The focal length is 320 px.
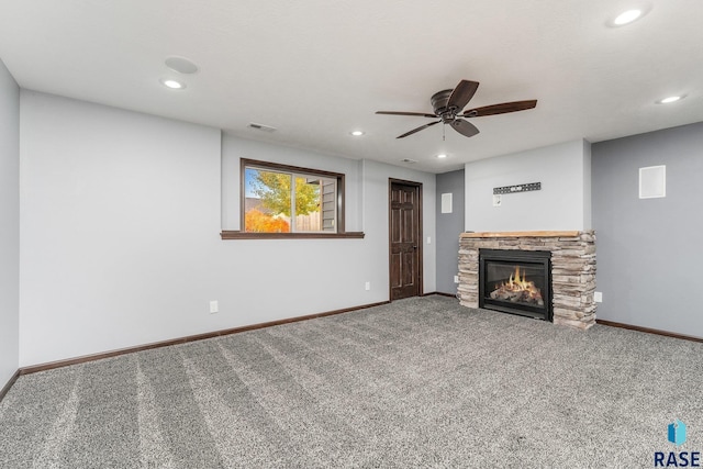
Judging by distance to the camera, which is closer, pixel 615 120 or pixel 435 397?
pixel 435 397

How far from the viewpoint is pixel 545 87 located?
104 inches

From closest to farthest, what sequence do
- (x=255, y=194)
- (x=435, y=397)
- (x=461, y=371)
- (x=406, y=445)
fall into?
(x=406, y=445), (x=435, y=397), (x=461, y=371), (x=255, y=194)

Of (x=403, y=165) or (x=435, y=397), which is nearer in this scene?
(x=435, y=397)

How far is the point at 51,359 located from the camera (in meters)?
2.77

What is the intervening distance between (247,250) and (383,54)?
2.73 meters

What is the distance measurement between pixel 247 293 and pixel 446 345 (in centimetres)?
239

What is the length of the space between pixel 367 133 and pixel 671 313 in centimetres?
410

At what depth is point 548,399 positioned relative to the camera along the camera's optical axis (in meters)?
2.22

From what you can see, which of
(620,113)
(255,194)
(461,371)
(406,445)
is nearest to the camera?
(406,445)

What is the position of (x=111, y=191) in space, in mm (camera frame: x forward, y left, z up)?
(3057, 2303, 411)

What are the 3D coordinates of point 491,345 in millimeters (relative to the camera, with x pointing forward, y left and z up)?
(3330, -1464, -1160)

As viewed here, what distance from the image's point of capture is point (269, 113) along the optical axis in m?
3.26

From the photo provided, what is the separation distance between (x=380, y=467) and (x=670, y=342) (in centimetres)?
379

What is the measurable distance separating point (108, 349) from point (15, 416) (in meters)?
1.00

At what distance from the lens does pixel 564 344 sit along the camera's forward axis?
3363mm

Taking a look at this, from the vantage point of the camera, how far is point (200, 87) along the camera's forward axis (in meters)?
2.68

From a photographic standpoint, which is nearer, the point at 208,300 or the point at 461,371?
the point at 461,371

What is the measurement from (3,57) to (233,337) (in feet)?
9.79

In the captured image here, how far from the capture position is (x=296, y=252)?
4379mm

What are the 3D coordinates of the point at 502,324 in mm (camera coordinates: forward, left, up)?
(4105, -1947, -1161)

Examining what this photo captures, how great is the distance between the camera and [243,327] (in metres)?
3.87

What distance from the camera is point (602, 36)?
1983 mm
